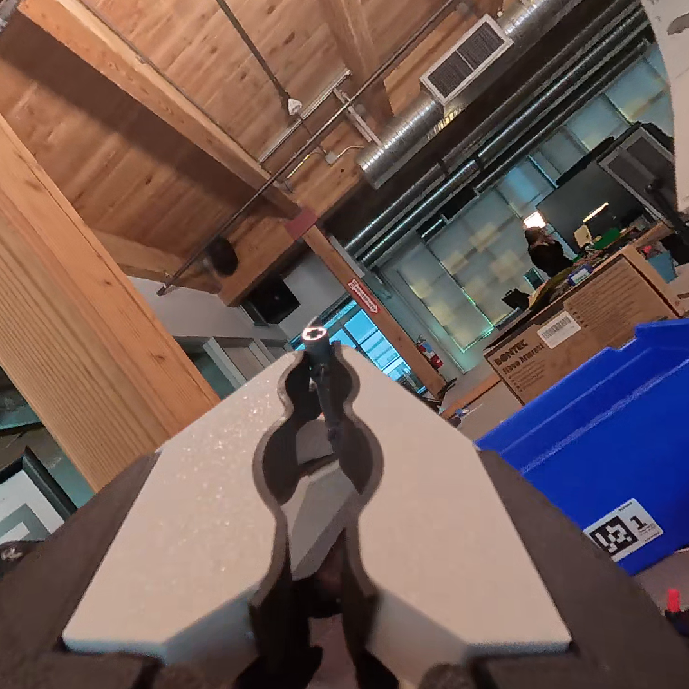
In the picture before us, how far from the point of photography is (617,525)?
34.6cm

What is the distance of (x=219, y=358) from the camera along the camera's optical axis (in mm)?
4865

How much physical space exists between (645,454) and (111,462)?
63.8 cm

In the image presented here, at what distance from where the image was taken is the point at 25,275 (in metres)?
0.721

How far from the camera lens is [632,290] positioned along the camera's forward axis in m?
0.858

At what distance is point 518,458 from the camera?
0.544m

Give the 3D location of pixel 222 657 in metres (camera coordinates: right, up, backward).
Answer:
(-0.016, -0.042, -0.064)

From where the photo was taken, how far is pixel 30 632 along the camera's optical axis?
5.8cm

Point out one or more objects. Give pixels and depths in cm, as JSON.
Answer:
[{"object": "brown cardboard box", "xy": [583, 330], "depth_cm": 90.6}, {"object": "thin black pin", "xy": [319, 370], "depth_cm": 13.5}, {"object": "blue bin", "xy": [650, 417], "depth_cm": 33.7}]

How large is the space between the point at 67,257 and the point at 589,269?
0.824 m

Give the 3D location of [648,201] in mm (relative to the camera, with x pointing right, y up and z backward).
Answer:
(897, 406, -1653)

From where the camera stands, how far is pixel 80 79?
120.11 inches

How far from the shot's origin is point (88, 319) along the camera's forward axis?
27.65 inches
